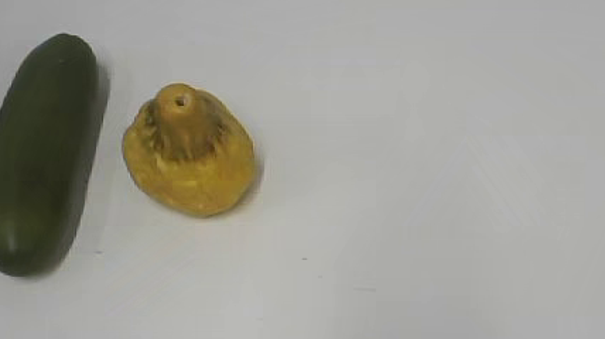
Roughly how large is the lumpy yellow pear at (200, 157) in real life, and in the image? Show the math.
Real span ≈ 7.0 cm
Edge pixels: (137, 116), (246, 188)
Span in the image = sqrt((246 - 137)^2 + (188 - 116)^2) = 131 px
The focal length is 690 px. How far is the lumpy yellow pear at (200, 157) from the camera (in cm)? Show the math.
Depth = focal length * real span / span in the image = 690 * 7.0 / 131 = 36.9 cm
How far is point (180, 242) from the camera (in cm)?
40.7
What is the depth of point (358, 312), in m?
0.39
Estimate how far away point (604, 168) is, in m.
0.46
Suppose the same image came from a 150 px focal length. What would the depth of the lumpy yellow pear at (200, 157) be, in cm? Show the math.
Depth = focal length * real span / span in the image = 150 * 7.0 / 131 = 8.0 cm
